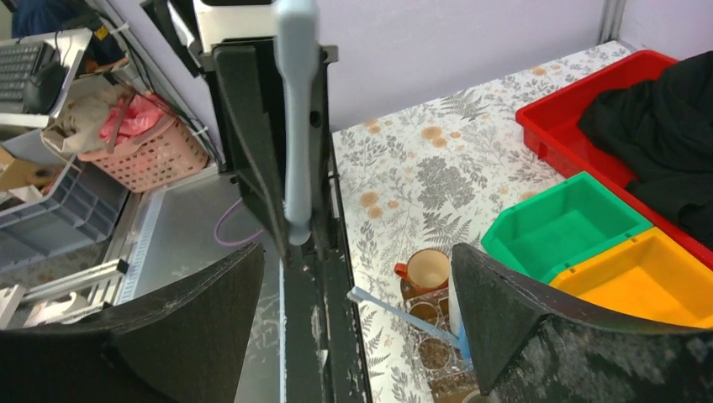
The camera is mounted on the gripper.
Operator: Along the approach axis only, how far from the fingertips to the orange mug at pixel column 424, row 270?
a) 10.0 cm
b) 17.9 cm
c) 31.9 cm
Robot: b
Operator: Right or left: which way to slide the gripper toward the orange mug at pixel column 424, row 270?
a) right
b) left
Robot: a
